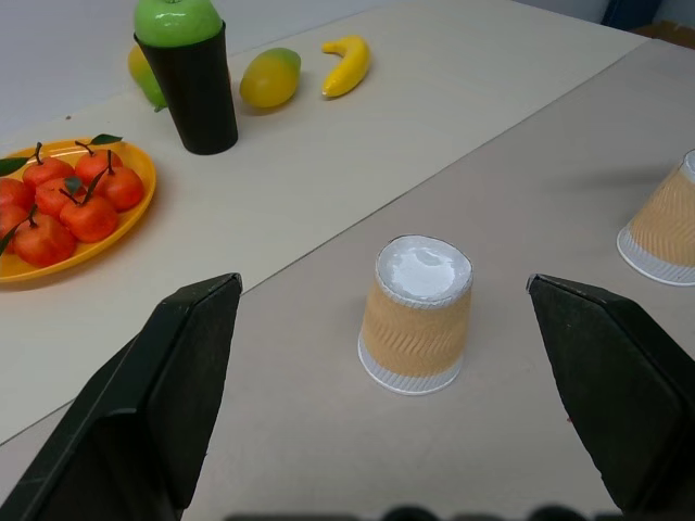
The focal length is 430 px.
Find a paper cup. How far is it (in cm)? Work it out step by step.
Location: (411, 344)
Endpoints: (367, 306), (467, 324)
Size in the image = sqrt((467 - 367)^2 + (324 - 306)^2) = 102 px
Actual size ≈ 5.9 cm
Depth = focal length * actual size / size in the image = 430 * 5.9 / 102 = 24.9 cm
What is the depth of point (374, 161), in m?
0.446
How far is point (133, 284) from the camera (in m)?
0.340
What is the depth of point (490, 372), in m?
0.277
